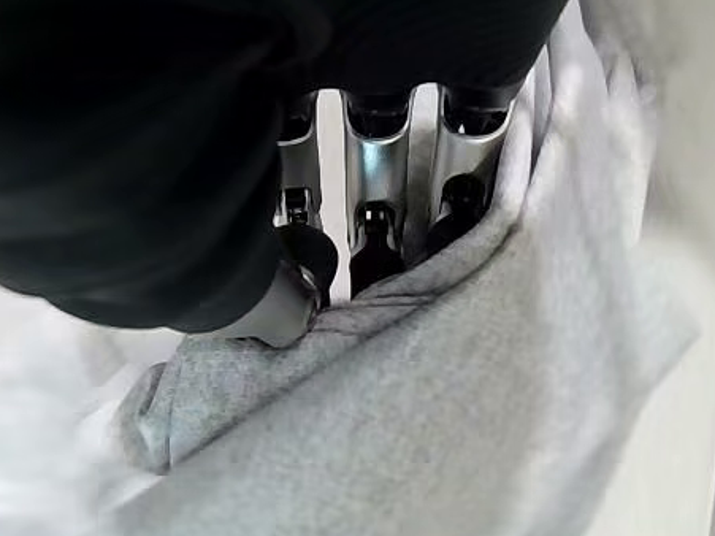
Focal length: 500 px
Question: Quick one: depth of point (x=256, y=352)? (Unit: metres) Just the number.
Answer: 0.098

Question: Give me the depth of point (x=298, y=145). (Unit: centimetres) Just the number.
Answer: 12.9

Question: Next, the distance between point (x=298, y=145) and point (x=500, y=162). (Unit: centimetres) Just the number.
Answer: 5.1

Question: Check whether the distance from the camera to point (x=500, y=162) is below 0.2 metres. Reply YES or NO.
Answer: YES

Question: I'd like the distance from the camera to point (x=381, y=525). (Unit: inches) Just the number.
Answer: 4.2

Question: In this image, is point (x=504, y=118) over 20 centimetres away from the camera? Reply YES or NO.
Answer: NO

